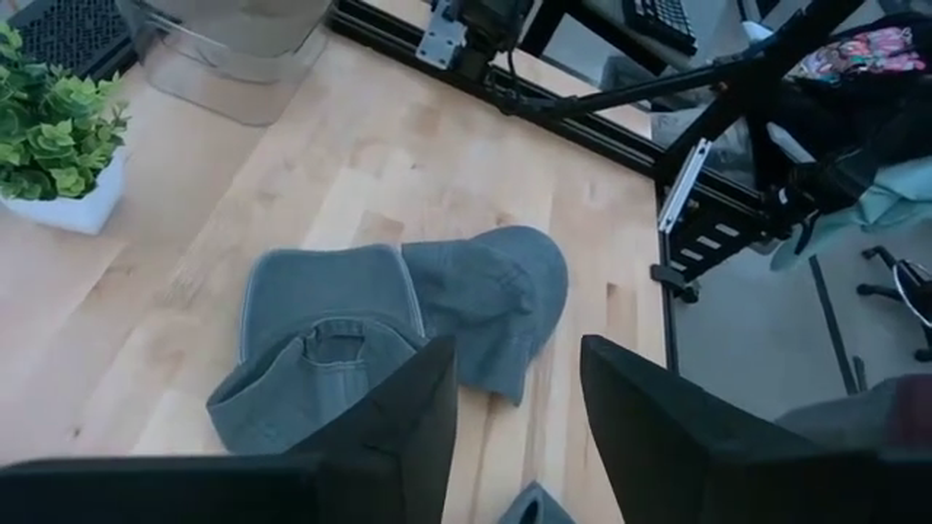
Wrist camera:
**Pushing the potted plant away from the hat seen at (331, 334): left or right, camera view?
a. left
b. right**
a.

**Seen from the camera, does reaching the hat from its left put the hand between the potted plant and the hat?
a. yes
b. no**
a.

